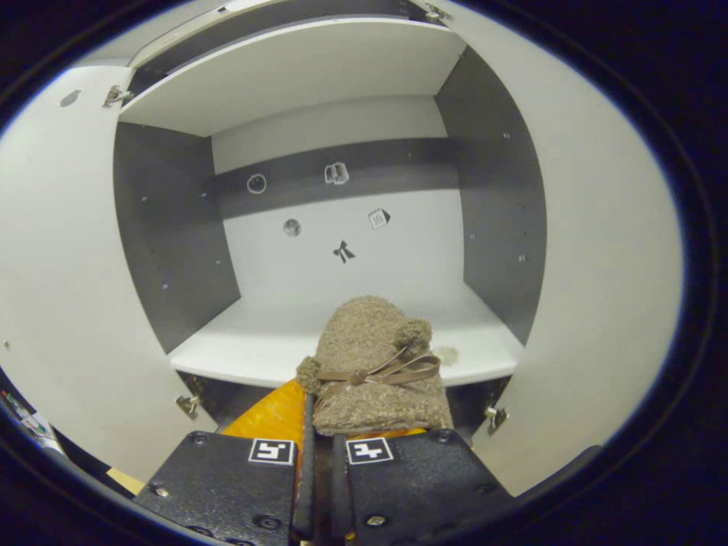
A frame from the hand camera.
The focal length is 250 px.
Question: What's the as-the-crow-flies distance from the fuzzy brown shoe @ (375, 364) to the shoe cabinet @ (333, 228)?
Answer: 38.8 centimeters

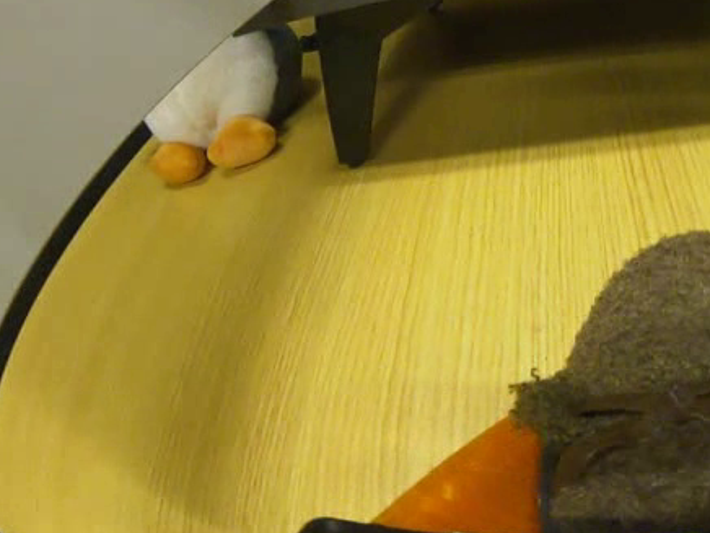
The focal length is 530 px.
Question: What's the as-the-crow-flies distance from the spot at (482, 347) to the spot at (311, 129)?
Answer: 22.9 centimeters

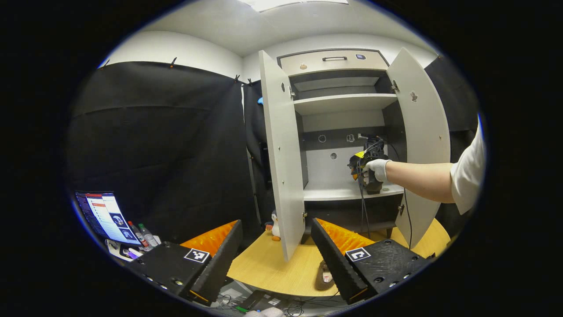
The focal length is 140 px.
Question: What's the as-the-crow-flies distance from the spot at (364, 125) to the spot at (181, 132)?
Answer: 106.4 centimeters

